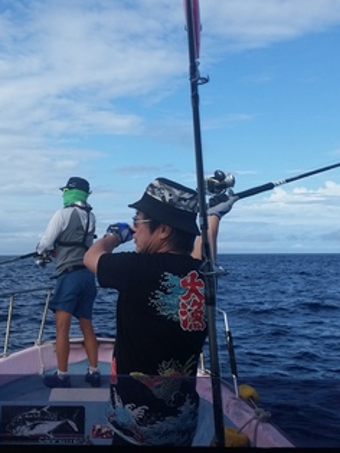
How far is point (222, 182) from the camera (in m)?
3.744
